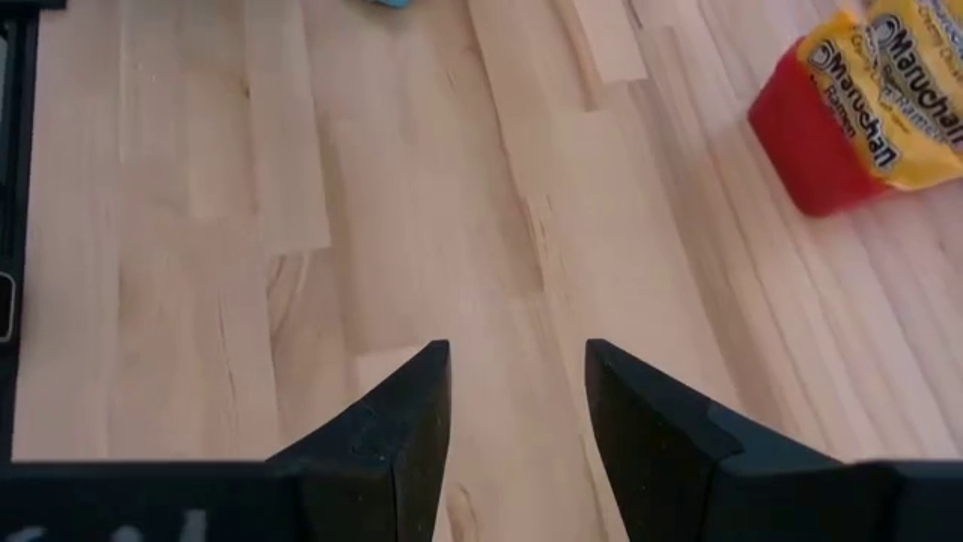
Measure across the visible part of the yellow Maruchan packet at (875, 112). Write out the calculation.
Physical size ≈ 12.2 cm
Edge pixels: (816, 29), (928, 186)
Size in pixels = √((928 - 816)² + (186 - 29)²) = 193 px
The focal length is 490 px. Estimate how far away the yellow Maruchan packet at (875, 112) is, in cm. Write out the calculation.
Depth = focal length · physical size / size in pixels = 490 · 12.2 / 193 = 31.0 cm
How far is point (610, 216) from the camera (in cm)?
36.5
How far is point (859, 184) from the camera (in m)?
0.326
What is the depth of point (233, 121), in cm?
36.4
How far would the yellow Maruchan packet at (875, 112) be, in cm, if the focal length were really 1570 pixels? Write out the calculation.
Depth = focal length · physical size / size in pixels = 1570 · 12.2 / 193 = 99.2 cm
